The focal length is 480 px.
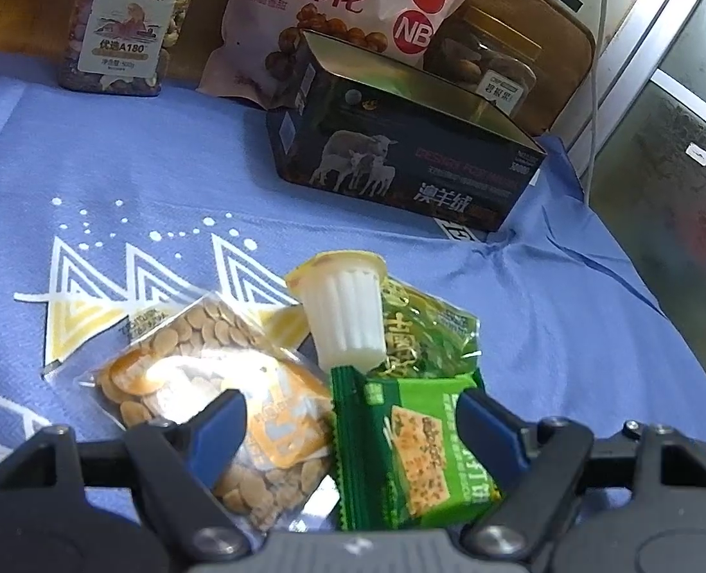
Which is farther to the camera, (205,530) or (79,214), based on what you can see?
(79,214)

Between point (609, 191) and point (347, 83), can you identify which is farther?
point (609, 191)

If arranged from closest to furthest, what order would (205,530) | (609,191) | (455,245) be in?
(205,530), (455,245), (609,191)

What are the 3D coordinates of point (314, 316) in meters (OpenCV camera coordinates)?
(-0.016, 0.012, 0.201)

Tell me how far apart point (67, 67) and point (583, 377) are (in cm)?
43.5

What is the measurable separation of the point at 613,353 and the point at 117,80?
442 millimetres

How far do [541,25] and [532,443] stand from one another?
58.2 cm

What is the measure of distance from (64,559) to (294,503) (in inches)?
4.28

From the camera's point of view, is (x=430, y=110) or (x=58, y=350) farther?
(x=430, y=110)

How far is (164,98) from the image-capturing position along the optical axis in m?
0.35

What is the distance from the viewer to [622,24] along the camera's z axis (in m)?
0.56

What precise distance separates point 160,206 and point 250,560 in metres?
0.21

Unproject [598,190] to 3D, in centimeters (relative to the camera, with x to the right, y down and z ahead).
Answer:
(36.7, -14.4, 64.1)

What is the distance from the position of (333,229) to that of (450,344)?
0.10 meters

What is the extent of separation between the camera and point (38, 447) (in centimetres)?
7.6

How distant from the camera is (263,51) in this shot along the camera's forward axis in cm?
37.4

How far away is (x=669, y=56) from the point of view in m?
0.52

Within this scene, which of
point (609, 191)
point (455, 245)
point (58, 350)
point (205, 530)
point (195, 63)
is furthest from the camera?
point (609, 191)

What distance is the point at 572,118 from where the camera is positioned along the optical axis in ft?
2.12

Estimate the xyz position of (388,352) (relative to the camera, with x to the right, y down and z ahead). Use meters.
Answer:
(0.016, 0.029, 0.212)

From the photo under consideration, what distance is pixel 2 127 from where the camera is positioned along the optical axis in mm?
219

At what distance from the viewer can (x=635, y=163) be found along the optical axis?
588mm

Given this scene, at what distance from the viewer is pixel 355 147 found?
0.31m
